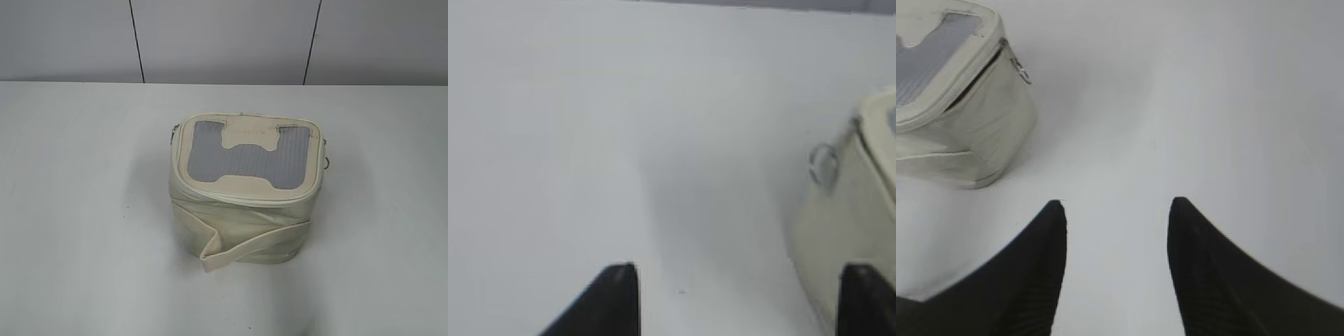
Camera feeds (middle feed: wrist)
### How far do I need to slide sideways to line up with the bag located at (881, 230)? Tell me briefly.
Best guess: 0.087 metres right.

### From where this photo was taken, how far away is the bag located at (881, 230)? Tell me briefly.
I'd estimate 0.377 metres.

